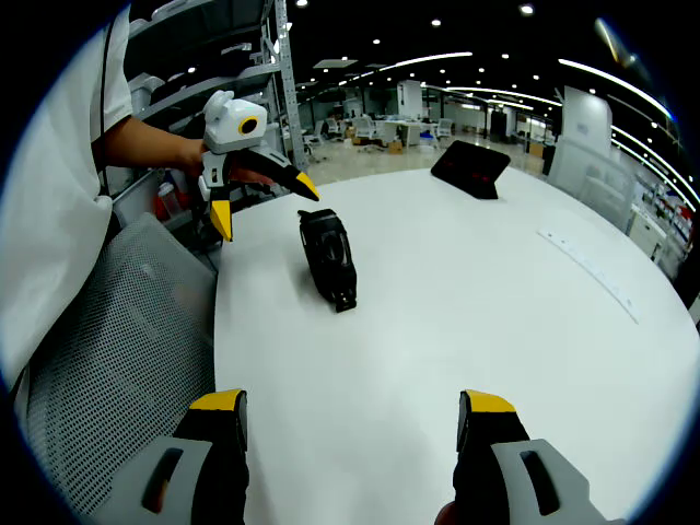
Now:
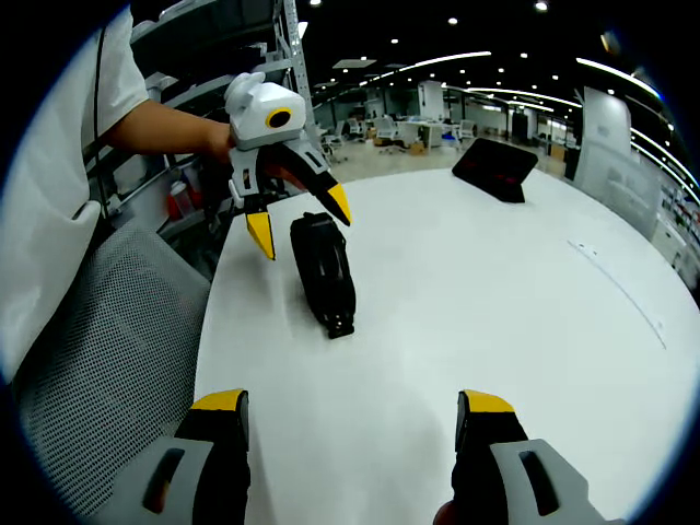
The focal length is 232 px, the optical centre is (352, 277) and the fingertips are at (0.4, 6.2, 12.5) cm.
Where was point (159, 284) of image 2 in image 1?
[169, 276]
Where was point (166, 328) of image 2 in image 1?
[180, 316]
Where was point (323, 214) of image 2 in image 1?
[326, 211]
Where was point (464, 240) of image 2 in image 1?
[444, 232]
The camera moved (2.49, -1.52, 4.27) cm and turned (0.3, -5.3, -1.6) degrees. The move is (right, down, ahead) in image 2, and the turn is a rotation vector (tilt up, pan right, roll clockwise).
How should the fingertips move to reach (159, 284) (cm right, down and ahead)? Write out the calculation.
In image 1: (169, 276)
Lens distortion: too large to triangulate
Depth by eye ~ 21.5 cm
Right of the camera ~ -24.1 cm
Down from the camera ~ 0.9 cm
Offset = (right, down, depth) - fingertips = (-24.1, 0.9, 21.5) - (0.4, 6.2, 12.5) = (-24.5, -5.3, 9.0) cm
Between the fingers? no
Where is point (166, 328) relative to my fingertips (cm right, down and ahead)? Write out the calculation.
In image 1: (180, 316)
Lens distortion: too large to triangulate
Depth by eye ~ 20.0 cm
Right of the camera ~ -21.5 cm
Down from the camera ~ 5.9 cm
Offset = (right, down, depth) - fingertips = (-21.5, 5.9, 20.0) - (0.4, 6.2, 12.5) = (-21.9, -0.3, 7.5) cm
Between the fingers? no
